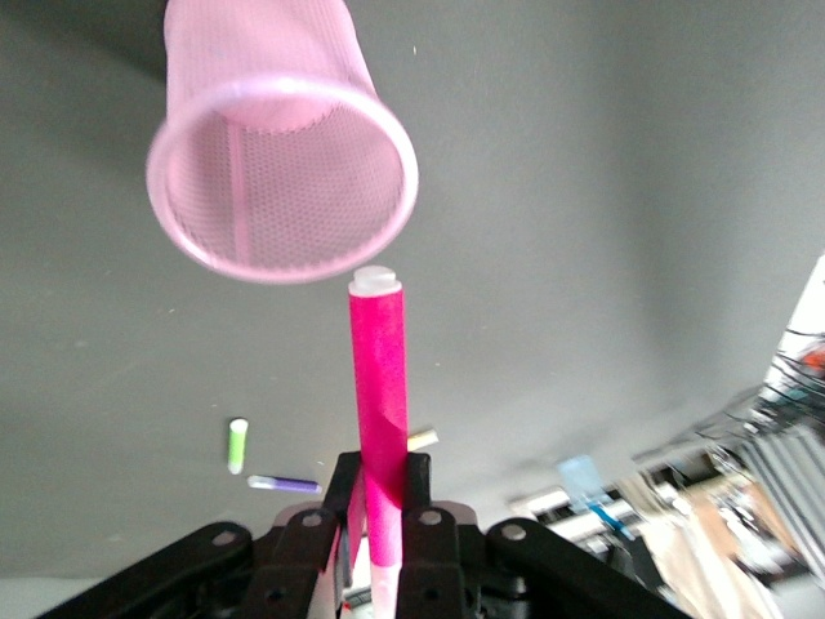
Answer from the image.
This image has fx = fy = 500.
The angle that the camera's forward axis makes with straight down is 58°.
